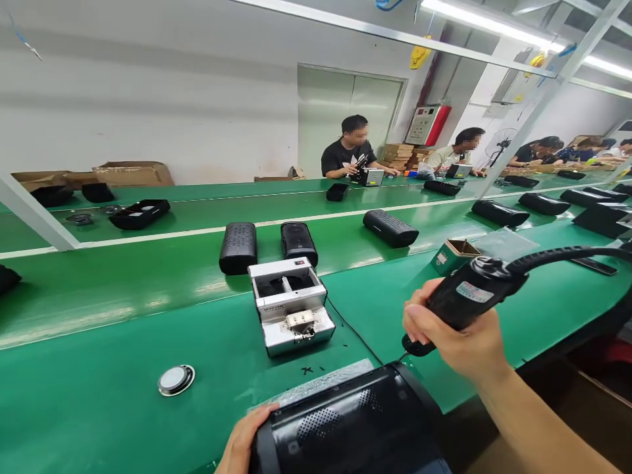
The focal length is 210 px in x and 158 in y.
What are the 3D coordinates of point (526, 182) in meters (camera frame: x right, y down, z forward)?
(2.084, -0.722, 2.033)

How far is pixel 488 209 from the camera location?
1.096 meters

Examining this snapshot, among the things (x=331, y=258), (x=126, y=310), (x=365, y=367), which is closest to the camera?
(x=365, y=367)

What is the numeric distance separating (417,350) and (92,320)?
644mm

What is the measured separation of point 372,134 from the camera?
4238 mm

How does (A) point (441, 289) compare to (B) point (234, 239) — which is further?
(B) point (234, 239)

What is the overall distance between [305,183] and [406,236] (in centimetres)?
134.0

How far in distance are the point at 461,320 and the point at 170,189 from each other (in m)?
1.754

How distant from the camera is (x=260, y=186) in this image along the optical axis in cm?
166.8

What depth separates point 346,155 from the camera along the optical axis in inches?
73.08

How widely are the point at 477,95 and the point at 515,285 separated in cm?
438.1

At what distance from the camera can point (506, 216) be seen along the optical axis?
1008mm

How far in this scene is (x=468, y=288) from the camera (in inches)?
6.44

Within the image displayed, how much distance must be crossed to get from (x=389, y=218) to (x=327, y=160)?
1.335 metres

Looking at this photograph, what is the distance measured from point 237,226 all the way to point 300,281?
0.342 metres

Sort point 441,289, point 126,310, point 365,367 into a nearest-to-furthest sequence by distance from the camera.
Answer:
1. point 441,289
2. point 365,367
3. point 126,310

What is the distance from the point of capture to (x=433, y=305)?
8.11 inches

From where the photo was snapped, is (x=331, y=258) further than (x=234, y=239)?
Yes

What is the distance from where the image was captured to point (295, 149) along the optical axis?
3.459 metres

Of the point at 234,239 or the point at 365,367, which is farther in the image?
the point at 234,239

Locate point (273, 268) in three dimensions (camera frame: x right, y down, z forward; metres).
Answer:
(-0.086, 0.084, 0.420)

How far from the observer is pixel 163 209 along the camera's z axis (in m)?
0.932

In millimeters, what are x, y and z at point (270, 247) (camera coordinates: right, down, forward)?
(-174, 55, 793)
